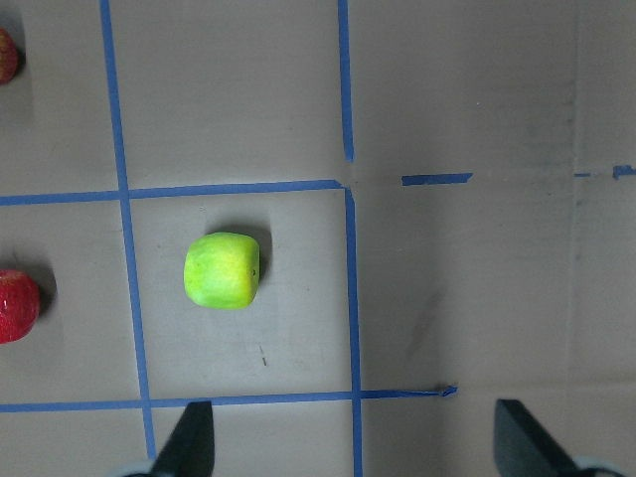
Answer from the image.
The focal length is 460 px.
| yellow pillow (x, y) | Yellow pillow not visible. |
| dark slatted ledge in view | 0. |
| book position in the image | Not found. |
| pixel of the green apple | (223,270) |
